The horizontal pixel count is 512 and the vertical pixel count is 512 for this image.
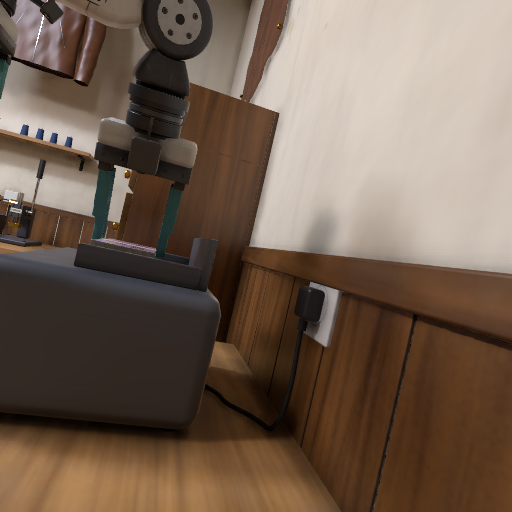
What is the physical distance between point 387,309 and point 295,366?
0.522ft

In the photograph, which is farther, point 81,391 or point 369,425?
point 81,391

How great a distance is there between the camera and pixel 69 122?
221.2 centimetres

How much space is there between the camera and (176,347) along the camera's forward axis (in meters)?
0.369

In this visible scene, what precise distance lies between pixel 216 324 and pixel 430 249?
22.0 centimetres

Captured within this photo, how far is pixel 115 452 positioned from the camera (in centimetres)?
33.5

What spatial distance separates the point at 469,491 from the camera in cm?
21.4

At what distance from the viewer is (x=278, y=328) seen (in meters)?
0.578

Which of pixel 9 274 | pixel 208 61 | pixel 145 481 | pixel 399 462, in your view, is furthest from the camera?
pixel 208 61

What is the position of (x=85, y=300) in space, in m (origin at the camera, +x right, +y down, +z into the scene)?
(-0.163, 0.043, 0.346)

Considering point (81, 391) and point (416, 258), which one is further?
point (81, 391)

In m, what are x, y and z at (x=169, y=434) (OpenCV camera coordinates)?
(-0.093, 0.191, 0.387)

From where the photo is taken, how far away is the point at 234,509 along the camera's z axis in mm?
296

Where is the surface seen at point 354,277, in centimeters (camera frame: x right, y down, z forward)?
(10.3, 2.2, 37.6)

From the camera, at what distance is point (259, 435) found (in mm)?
430

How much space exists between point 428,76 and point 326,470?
40.1 cm

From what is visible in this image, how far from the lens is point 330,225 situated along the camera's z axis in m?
0.487

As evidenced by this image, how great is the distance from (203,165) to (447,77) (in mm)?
634

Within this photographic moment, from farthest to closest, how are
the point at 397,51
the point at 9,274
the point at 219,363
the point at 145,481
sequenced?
the point at 219,363
the point at 397,51
the point at 9,274
the point at 145,481

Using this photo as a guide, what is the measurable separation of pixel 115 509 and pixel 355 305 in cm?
27.2

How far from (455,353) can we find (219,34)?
2683mm

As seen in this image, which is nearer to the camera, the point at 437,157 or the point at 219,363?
the point at 437,157

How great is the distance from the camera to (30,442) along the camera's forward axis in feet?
1.054
